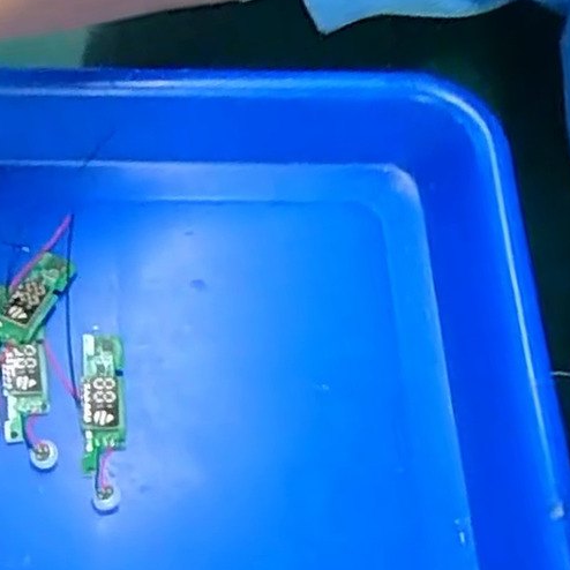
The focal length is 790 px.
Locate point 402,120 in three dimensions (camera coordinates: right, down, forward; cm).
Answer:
(3.6, -5.2, 27.6)

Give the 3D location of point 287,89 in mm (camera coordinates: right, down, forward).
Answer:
(-1, -62, 265)

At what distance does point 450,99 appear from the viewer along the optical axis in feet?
0.884

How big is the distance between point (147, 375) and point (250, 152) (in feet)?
0.288

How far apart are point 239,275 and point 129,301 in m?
0.037

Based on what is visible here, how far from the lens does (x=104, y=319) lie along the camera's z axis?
0.789ft

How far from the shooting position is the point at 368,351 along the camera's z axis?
10.43 inches

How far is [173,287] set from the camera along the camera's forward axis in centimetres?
25.0

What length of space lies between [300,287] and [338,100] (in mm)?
61

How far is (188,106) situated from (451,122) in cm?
8.4

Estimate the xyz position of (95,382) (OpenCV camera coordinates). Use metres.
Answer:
(-0.056, 0.028, 0.224)

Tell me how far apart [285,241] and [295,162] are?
3.0cm

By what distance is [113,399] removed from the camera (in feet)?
0.731

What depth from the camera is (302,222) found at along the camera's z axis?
27.2 centimetres

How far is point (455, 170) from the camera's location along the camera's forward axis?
277 mm

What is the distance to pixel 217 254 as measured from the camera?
0.259 metres

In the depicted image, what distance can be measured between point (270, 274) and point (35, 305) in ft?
0.253

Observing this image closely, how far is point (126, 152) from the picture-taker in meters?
0.265
